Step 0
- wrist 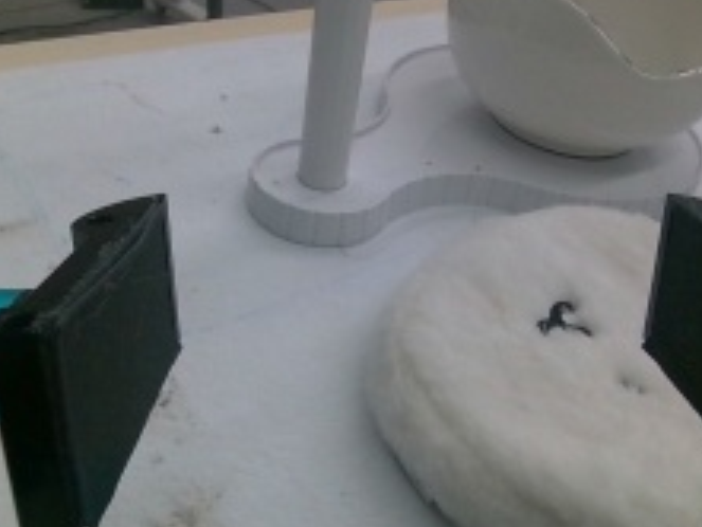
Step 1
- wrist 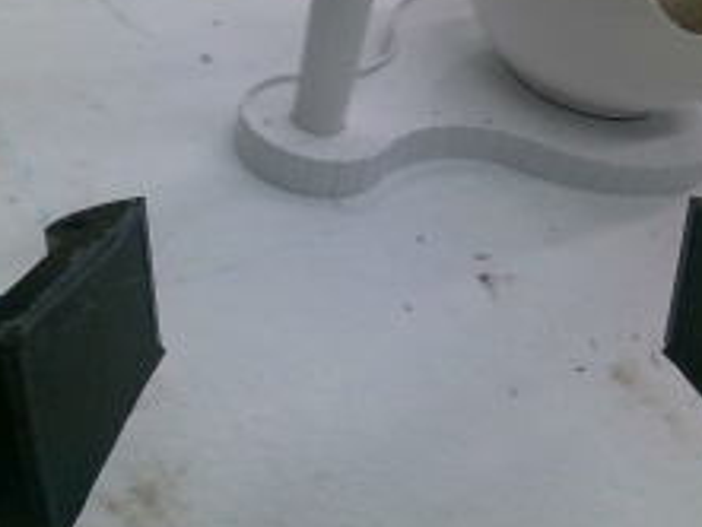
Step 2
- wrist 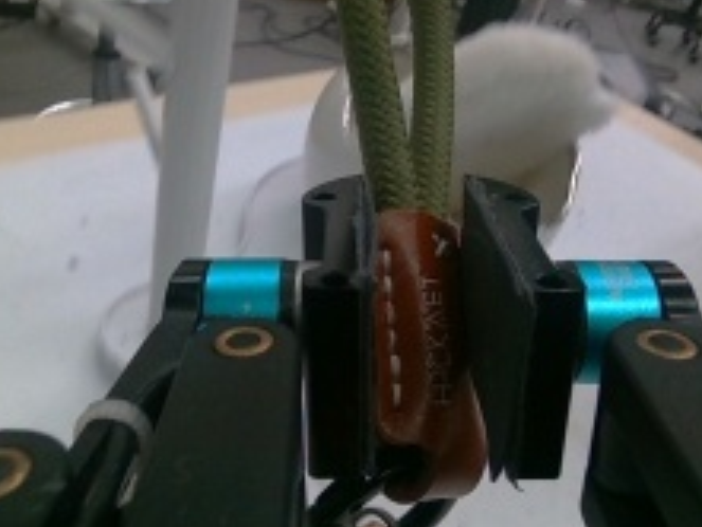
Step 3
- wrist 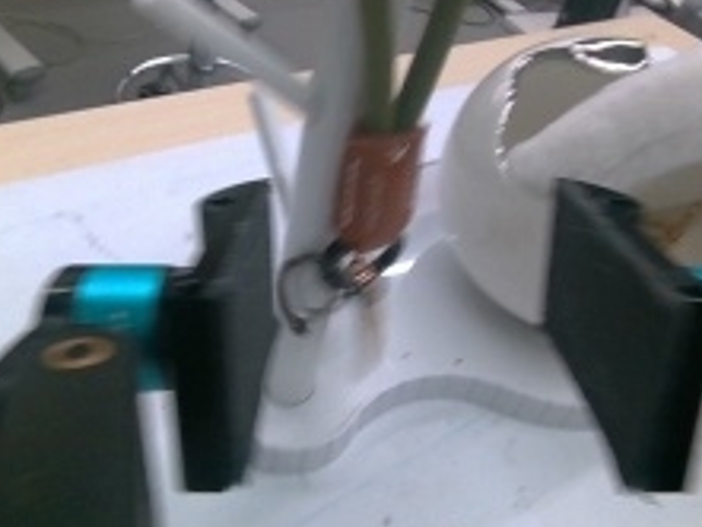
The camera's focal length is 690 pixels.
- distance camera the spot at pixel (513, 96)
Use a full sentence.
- The camera depth at the spot at pixel (513, 96) is 269 mm.
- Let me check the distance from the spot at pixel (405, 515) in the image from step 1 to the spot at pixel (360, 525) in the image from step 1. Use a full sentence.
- The spot at pixel (405, 515) in the image from step 1 and the spot at pixel (360, 525) in the image from step 1 are 11 mm apart.
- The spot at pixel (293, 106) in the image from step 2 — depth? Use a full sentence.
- From where the picture was taken, the spot at pixel (293, 106) in the image from step 2 is about 511 mm away.
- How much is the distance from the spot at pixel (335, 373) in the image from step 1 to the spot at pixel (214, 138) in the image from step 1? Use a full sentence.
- The direct distance between the spot at pixel (335, 373) in the image from step 1 and the spot at pixel (214, 138) in the image from step 1 works out to 109 mm.
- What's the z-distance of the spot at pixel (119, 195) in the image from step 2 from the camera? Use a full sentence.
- Measured from the camera, the spot at pixel (119, 195) in the image from step 2 is 378 mm away.
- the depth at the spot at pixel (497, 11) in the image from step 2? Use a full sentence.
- The camera is separated from the spot at pixel (497, 11) in the image from step 2 by 1390 mm.
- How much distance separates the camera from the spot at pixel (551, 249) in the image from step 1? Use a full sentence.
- The estimated depth of the spot at pixel (551, 249) in the image from step 1 from the camera is 249 mm.
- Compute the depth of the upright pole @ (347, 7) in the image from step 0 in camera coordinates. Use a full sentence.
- The camera is separated from the upright pole @ (347, 7) in the image from step 0 by 232 mm.
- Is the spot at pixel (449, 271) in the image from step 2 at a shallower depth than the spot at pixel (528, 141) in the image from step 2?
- Yes.
